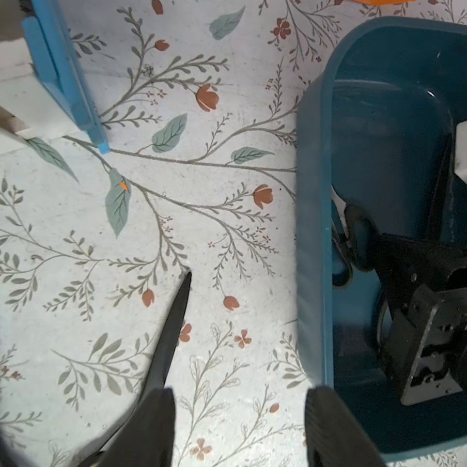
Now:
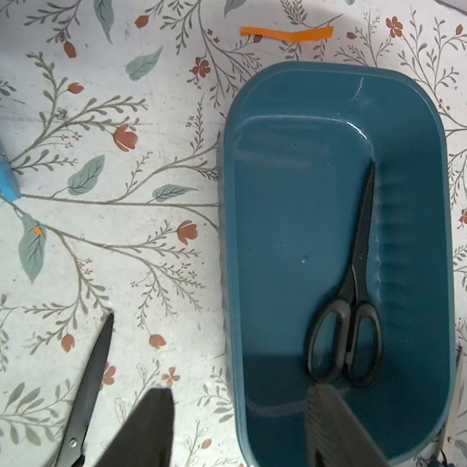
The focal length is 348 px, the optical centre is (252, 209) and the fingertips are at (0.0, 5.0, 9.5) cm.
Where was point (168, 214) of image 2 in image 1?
[245, 177]
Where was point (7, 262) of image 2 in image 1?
[94, 214]
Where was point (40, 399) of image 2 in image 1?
[121, 350]
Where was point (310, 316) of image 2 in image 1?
[379, 290]
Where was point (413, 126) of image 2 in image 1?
out of view
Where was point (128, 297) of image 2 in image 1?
[205, 257]
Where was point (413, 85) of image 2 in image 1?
out of view
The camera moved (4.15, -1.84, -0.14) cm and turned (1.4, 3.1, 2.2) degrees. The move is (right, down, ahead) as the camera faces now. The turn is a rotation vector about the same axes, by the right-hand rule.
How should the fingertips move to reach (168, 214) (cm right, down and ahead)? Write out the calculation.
In image 1: (245, 177)
Lens distortion: small
Corrected for the turn = (245, 177) rotated by (-1.4, -3.1, -2.2) degrees = (225, 186)
Shift in x = 225 - 168 = 57 px
Pixels from centre = 225 - 252 = -27 px
Depth = (focal length × move right - pixels from centre × move ahead) / shift = (348 × 4.15 - (-27) × (-0.14)) / 57 = (1444.2 - 3.78) / 57 = 1440.42 / 57 = 25.3 cm
Right of the camera = (x - centre x) × depth / focal length = (168 - 252) × 25.3 / 348 = -6.1 cm
Down from the camera = (y - centre y) × depth / focal length = (214 - 209) × 25.3 / 348 = 0.4 cm
From the fingertips = (right, down, depth) - fingertips = (-6.1, 0.4, 25.3) - (0.0, 5.0, 9.5) = (-6.1, -4.6, 15.8) cm
Would the fingertips close on that exact spot? no
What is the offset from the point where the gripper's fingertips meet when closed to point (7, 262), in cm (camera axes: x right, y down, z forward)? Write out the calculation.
In image 1: (94, 214)
Lens distortion: small
Corrected for the turn = (94, 214) rotated by (-1.4, -3.1, -2.2) degrees = (71, 229)
Shift in x = 71 - 7 = 64 px
Pixels from centre = 71 - 252 = -181 px
Depth = (focal length × move right - pixels from centre × move ahead) / shift = (348 × 4.15 - (-181) × (-0.14)) / 64 = (1444.2 - 25.34) / 64 = 1418.86 / 64 = 22.2 cm
Right of the camera ≈ -15.5 cm
Down from the camera ≈ 3.1 cm
From the fingertips = (right, down, depth) - fingertips = (-15.5, 3.1, 22.2) - (0.0, 5.0, 9.5) = (-15.5, -1.9, 12.7) cm
Would the fingertips close on that exact spot? no
